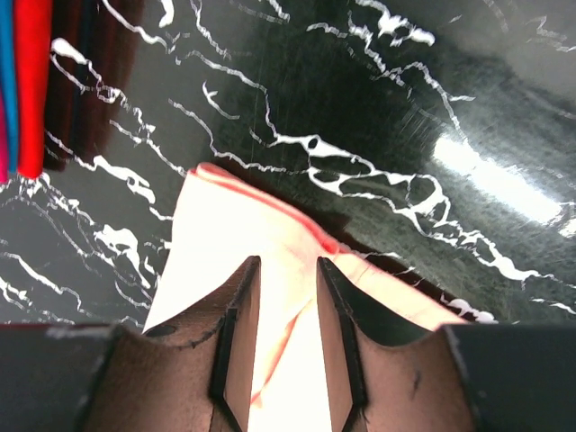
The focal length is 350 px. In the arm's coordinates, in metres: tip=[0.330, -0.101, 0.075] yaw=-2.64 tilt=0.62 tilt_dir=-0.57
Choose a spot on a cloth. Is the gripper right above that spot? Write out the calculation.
Cloth: at (227, 220)
Where the gripper would land: (323, 218)
Offset right in the picture ~ -0.055 m
Offset up in the picture ~ -0.003 m
Picture right, in the arm's axes = (cos(yaw), sin(yaw)) = (cos(-2.64), sin(-2.64)) = (-0.877, -0.481)
Picture up, in the arm's axes = (-sin(yaw), cos(yaw)) = (0.481, -0.877)
Move = offset right * picture right + offset up * picture up = -0.055 * (-0.877, -0.481) + (-0.003) * (0.481, -0.877) = (0.047, 0.029) m
Goal = tip + move = (0.330, -0.101) + (0.047, 0.029) = (0.377, -0.072) m
Length of the move = sqrt(0.047**2 + 0.029**2) = 0.055 m
Lined up (within 0.02 m)? 0.055 >= 0.02, so no
